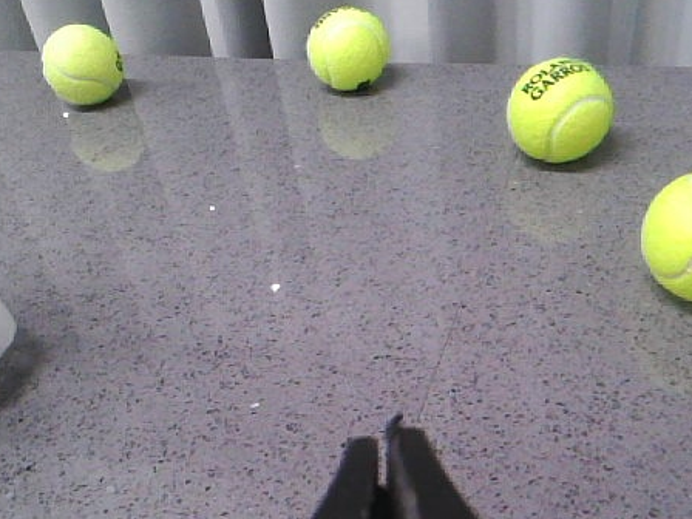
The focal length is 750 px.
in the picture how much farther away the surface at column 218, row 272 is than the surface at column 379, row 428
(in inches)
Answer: 5 inches
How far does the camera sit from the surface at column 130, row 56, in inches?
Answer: 31 inches
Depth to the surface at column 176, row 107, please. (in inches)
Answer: 26 inches
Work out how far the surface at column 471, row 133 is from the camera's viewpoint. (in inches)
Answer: 22 inches
